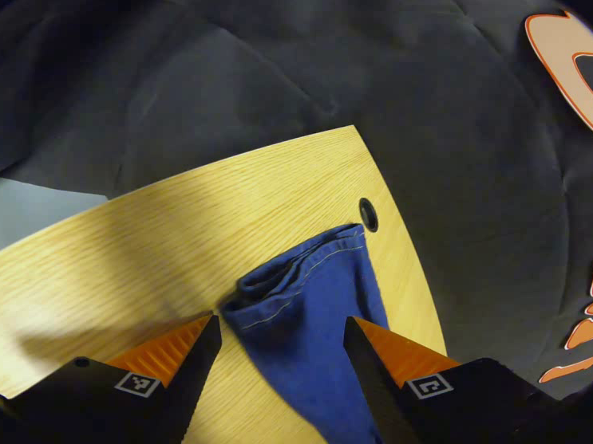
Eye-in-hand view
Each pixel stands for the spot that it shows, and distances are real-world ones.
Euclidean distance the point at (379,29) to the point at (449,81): 5.8in
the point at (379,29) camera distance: 11.0in
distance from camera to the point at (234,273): 6.8in
